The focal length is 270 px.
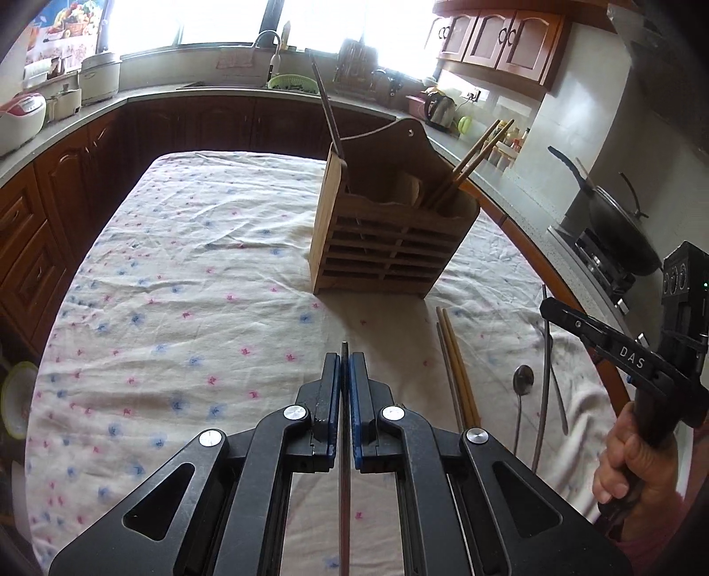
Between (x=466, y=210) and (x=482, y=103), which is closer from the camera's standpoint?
(x=466, y=210)

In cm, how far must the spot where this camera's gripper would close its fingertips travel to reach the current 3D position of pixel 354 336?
13.0

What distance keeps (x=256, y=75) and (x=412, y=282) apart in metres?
1.750

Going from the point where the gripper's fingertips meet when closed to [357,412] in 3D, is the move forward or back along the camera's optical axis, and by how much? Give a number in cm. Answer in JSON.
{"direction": "back", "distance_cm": 5.4}

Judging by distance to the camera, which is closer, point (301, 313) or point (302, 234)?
point (301, 313)

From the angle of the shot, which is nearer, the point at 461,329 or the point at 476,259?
the point at 461,329

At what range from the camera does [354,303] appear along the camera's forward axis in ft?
0.947

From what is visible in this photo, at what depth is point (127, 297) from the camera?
213mm

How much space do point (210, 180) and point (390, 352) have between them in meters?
0.386

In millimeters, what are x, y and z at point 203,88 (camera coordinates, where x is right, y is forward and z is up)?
(-655, 914, 962)

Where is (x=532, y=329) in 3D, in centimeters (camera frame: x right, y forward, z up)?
(29.4, 34.3, -5.9)

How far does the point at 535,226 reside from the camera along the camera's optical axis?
0.555 m

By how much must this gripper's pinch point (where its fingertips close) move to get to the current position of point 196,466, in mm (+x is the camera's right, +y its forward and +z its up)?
(-34, -82, -7)

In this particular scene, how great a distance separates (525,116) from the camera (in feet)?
3.089

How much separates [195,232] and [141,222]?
0.302 feet

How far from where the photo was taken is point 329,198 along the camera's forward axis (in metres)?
0.228

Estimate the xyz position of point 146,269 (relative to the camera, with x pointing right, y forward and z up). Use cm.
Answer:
(-21.2, 24.4, 2.4)

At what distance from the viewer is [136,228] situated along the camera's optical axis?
0.279 metres

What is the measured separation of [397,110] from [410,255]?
62.37 inches

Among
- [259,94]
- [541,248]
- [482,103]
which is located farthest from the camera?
[482,103]

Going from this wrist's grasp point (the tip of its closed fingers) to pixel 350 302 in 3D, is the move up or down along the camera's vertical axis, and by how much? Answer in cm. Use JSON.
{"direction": "up", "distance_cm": 2.3}

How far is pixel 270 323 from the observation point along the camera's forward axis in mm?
245

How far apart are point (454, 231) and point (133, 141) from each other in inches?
60.86

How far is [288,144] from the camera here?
1.222 metres

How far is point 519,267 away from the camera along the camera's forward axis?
0.464 m

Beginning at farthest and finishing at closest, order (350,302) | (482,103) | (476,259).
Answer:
(482,103), (476,259), (350,302)

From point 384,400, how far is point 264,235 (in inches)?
11.20
